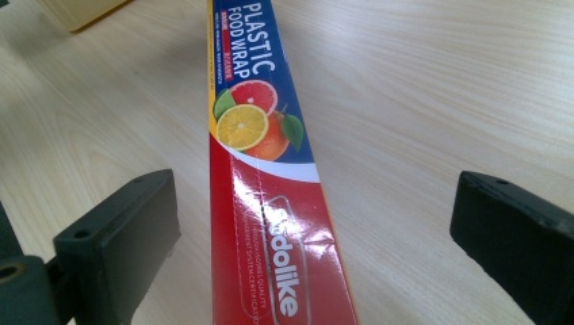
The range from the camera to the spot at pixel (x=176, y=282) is 6.6 in.
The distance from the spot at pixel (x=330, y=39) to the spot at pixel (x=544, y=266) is 9.7 in.
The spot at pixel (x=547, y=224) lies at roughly 2.4 in from the camera.
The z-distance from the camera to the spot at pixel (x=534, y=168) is 6.6 in.
